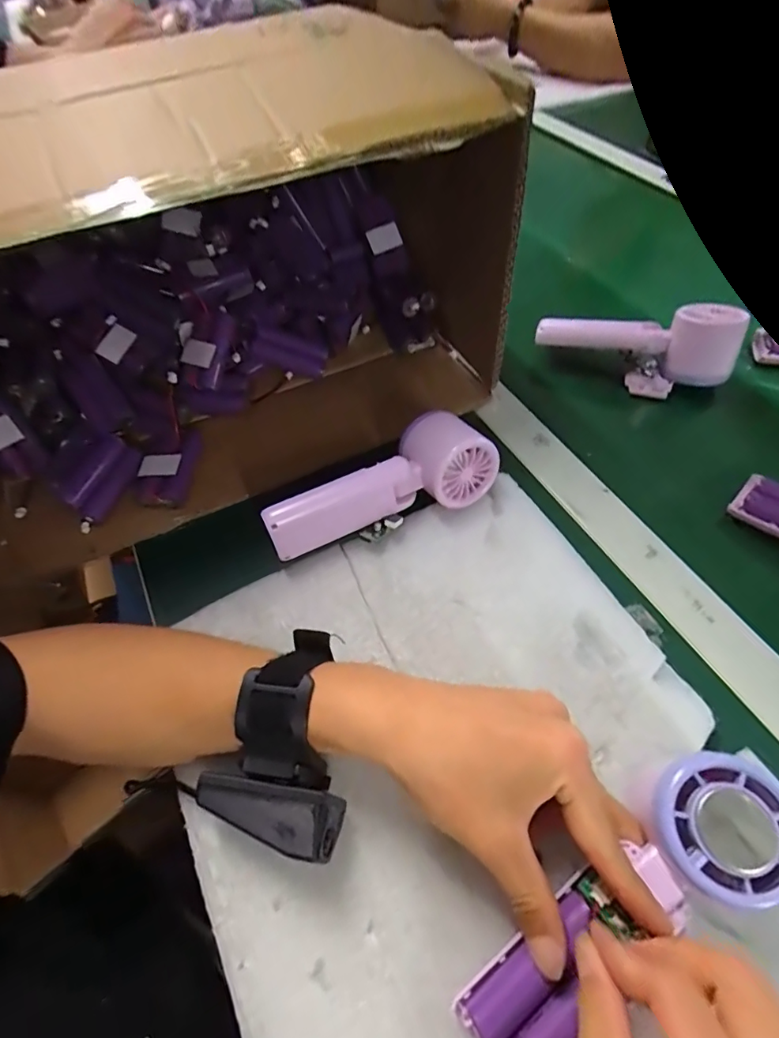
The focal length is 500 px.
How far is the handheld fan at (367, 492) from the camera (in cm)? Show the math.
Opposite edges: (281, 560), (487, 438)
True span ≈ 17.0 cm
Apparent span = sqrt((487 - 281)^2 + (560 - 438)^2) = 239 px
Distance = focal length * true span / apparent span = 500 * 17.0 / 239 = 35.6 cm
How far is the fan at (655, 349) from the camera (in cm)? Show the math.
Opposite edges: (534, 341), (751, 320)
True span ≈ 19.3 cm
Apparent span = sqrt((751 - 534)^2 + (341 - 320)^2) = 218 px
Distance = focal length * true span / apparent span = 500 * 19.3 / 218 = 44.3 cm
